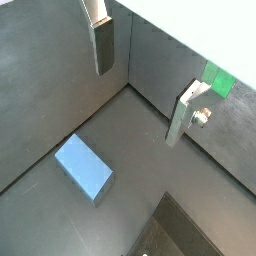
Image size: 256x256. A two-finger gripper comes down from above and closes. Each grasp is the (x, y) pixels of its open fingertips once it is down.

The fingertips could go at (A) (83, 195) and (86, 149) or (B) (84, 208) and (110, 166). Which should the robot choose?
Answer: B

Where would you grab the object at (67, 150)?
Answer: [[70, 190], [98, 154]]

